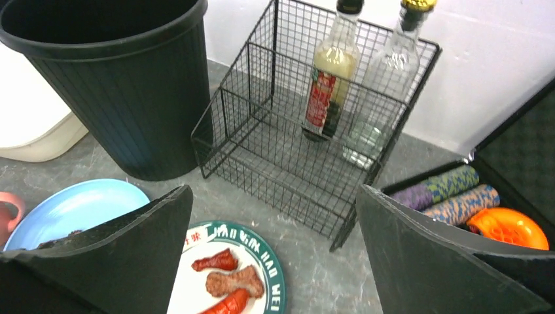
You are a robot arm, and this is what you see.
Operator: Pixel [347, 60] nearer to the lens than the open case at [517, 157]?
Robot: yep
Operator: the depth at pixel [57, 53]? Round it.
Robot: Its depth is about 11 inches.
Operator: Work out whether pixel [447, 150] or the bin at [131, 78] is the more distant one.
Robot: I'd go with pixel [447, 150].
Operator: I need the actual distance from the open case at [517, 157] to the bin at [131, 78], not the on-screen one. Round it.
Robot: It comes to 23 inches.
